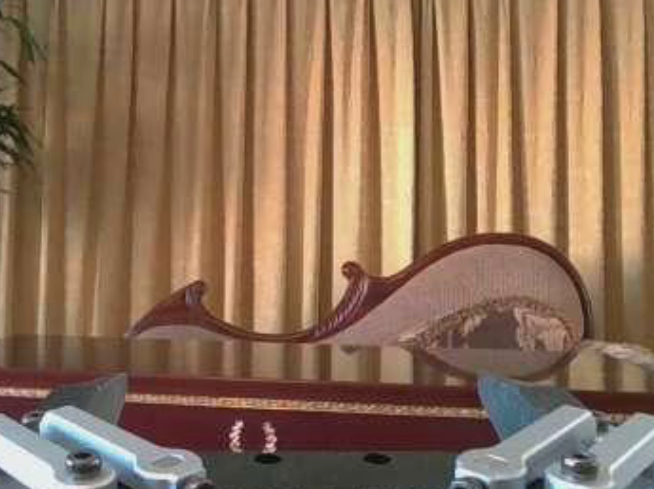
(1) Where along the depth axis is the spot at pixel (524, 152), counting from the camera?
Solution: 3221 millimetres
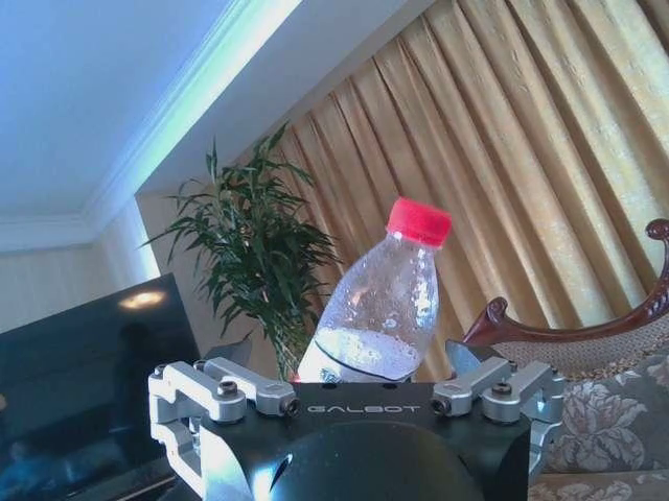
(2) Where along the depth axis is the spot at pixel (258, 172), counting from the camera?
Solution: 2202 millimetres
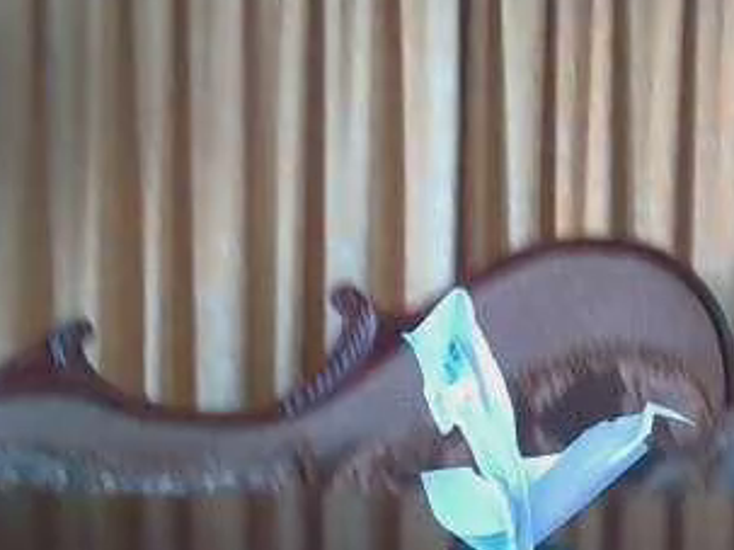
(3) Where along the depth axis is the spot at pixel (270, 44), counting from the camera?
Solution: 2533 millimetres
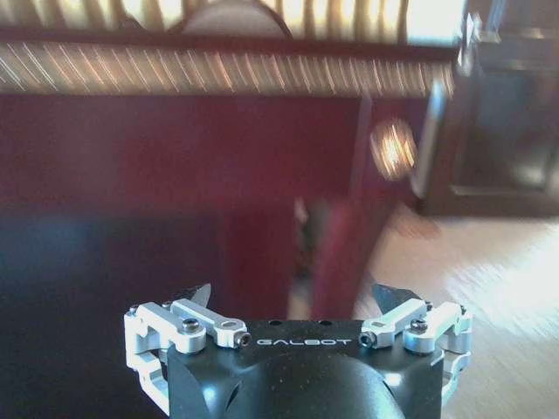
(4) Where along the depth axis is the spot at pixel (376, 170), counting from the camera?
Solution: 327 millimetres
